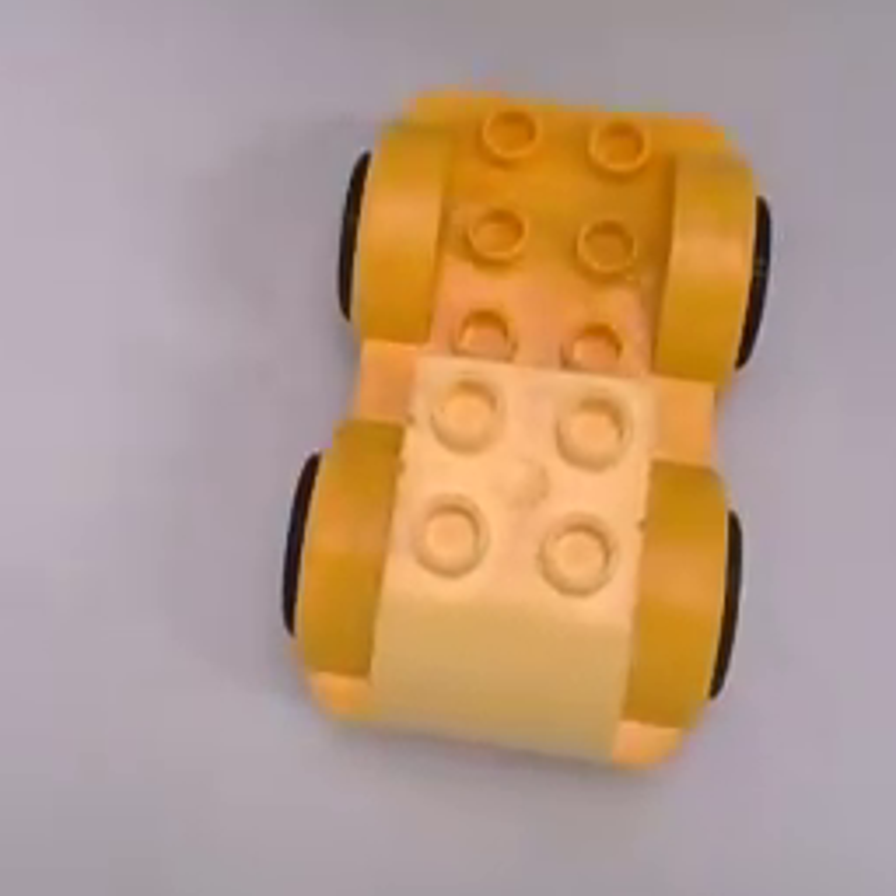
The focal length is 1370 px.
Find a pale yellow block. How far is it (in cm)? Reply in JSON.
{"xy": [509, 596], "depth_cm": 16.8}
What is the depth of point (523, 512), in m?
0.171
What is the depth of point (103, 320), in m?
0.225
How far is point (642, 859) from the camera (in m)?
0.195
